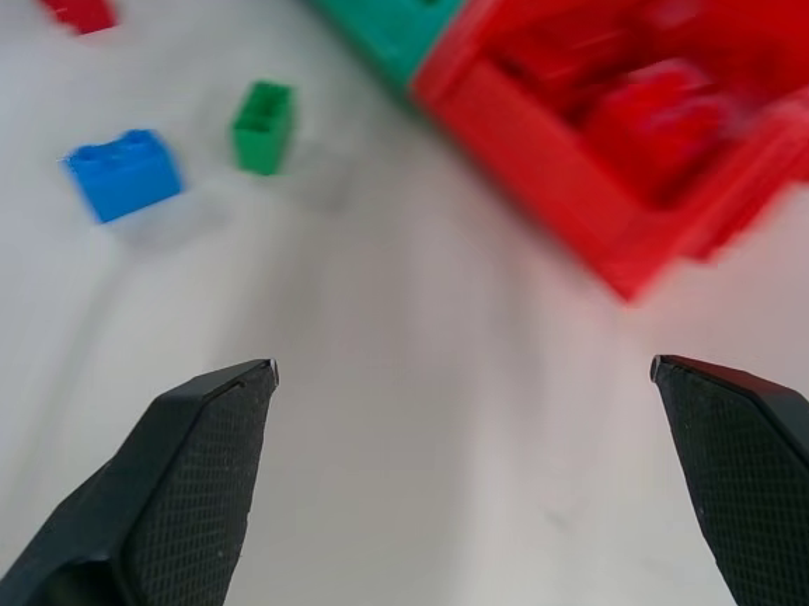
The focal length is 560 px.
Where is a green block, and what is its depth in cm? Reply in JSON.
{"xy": [262, 126], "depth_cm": 20.8}
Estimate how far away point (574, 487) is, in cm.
17.0
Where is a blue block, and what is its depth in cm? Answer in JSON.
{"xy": [122, 176], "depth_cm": 18.8}
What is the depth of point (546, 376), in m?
0.190
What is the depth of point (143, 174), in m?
0.193
